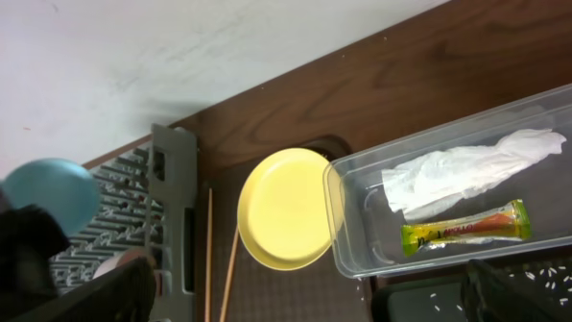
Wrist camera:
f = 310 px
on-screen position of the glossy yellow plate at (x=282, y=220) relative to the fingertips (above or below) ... above
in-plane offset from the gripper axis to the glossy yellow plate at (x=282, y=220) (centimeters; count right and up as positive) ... [-4, -20]
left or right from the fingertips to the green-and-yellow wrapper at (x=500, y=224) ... right
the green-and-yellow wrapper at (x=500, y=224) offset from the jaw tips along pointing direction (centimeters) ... 21
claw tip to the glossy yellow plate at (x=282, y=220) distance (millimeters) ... 402
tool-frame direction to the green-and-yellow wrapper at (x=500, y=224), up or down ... down
